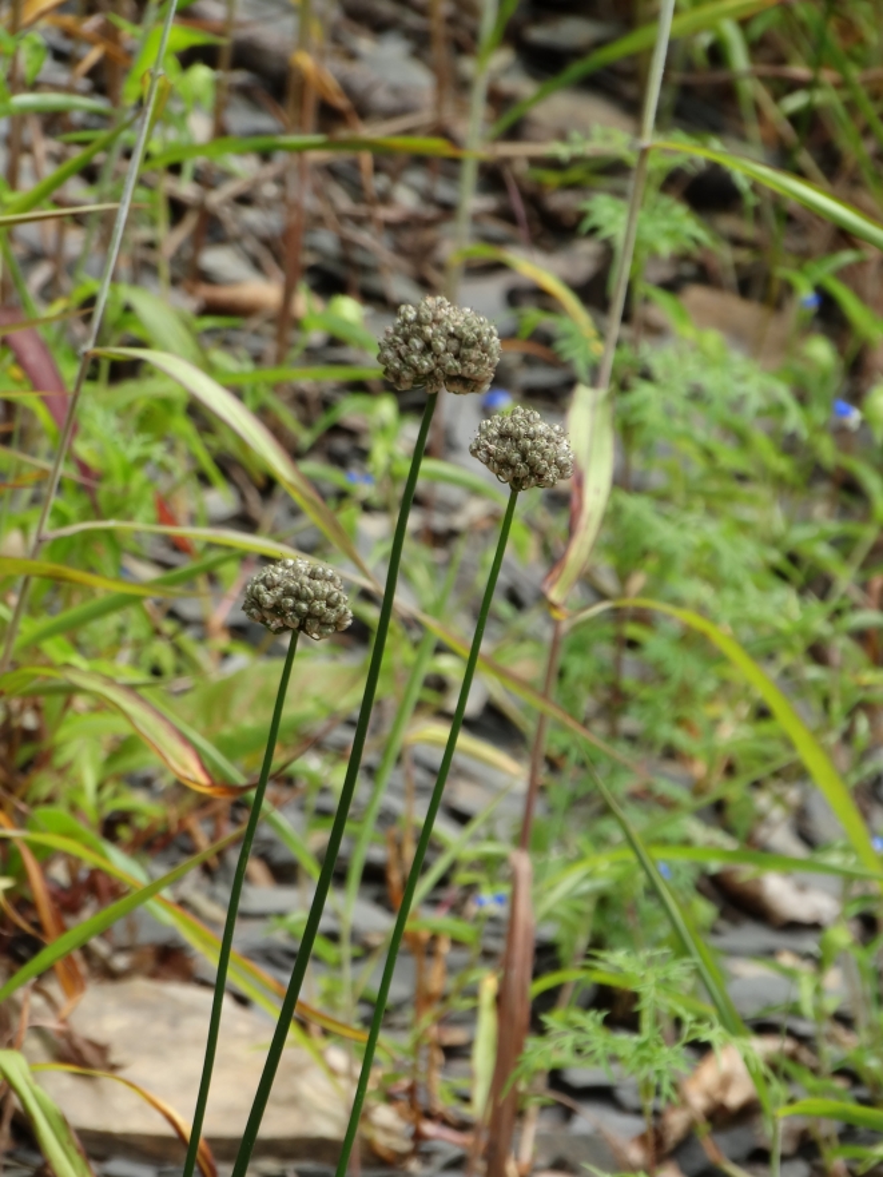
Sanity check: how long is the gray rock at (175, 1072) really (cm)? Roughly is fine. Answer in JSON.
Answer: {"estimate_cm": 17}
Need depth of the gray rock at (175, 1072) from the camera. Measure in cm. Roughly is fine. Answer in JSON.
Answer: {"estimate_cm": 92}
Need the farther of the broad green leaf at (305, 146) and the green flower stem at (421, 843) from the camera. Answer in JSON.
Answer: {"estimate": "broad green leaf"}
